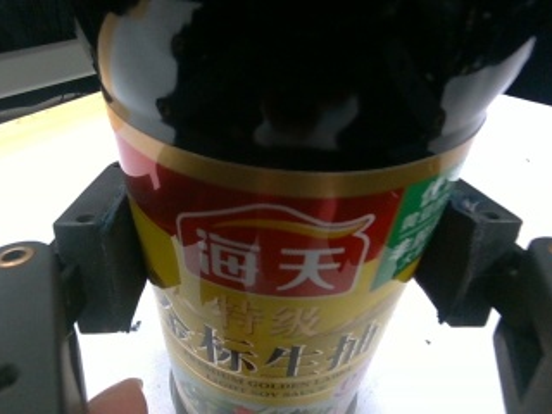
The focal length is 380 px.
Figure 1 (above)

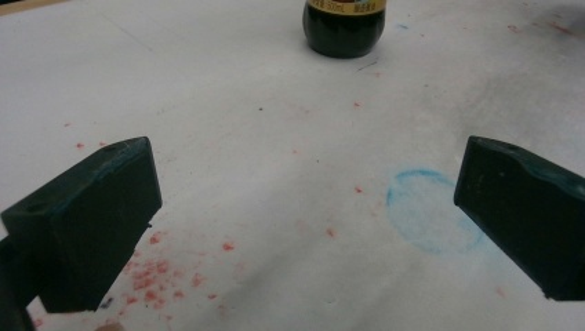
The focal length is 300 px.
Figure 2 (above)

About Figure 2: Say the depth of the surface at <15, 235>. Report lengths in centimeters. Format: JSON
{"answer_cm": 5.2}
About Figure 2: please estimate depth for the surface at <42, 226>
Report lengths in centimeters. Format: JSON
{"answer_cm": 5.2}
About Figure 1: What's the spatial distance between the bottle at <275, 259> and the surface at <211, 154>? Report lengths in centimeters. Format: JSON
{"answer_cm": 2.2}
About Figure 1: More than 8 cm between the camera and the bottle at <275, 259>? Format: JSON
{"answer": false}
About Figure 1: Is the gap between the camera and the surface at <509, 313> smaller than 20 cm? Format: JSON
{"answer": true}
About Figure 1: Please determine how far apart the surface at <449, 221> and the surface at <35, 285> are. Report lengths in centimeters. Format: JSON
{"answer_cm": 8.7}
